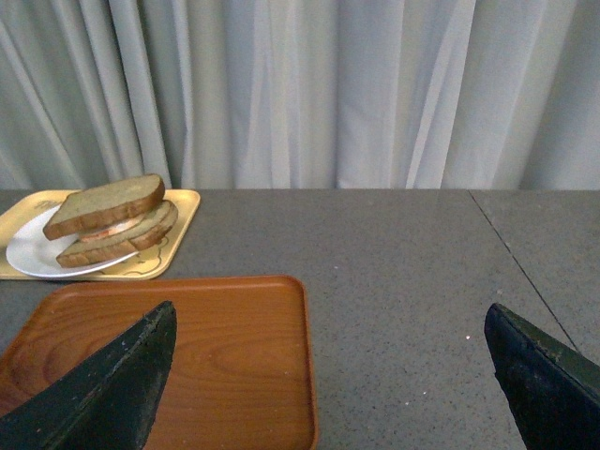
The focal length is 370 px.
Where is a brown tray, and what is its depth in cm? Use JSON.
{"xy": [240, 386], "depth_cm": 34.8}
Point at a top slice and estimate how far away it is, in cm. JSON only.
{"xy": [105, 205], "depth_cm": 46.5}
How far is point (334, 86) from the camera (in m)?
0.589
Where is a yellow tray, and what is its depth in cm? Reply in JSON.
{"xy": [144, 266], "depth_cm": 50.0}
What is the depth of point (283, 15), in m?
0.518
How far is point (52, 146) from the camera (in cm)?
64.6
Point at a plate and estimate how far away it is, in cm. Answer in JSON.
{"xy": [32, 253], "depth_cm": 50.9}
